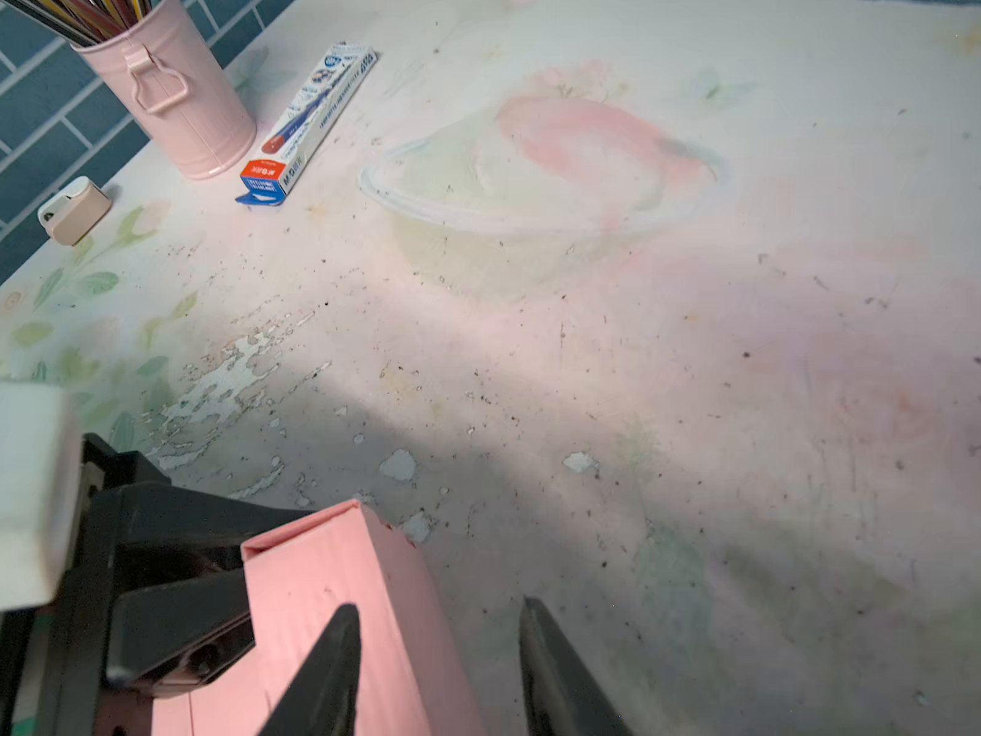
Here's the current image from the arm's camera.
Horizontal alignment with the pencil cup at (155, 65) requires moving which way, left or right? left
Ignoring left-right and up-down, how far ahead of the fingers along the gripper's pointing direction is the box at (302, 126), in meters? approximately 0.394 m
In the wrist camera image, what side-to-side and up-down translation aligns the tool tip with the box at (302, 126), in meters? 0.119 m to the left and 0.116 m up
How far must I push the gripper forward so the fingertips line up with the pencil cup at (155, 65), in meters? approximately 0.352 m
